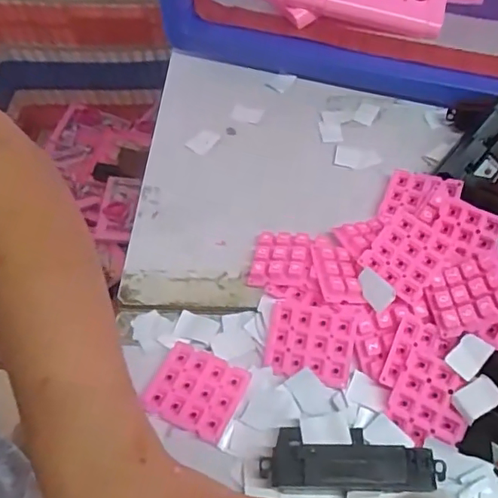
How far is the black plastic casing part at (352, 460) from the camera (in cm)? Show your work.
Edges: (259, 459), (446, 466)
Real span ~ 11.3 cm
Apparent span = sqrt((446 - 259)**2 + (466 - 459)**2) = 187 px
Focal length ~ 520 px
Distance = focal length * real span / apparent span = 520 * 11.3 / 187 = 31.4 cm
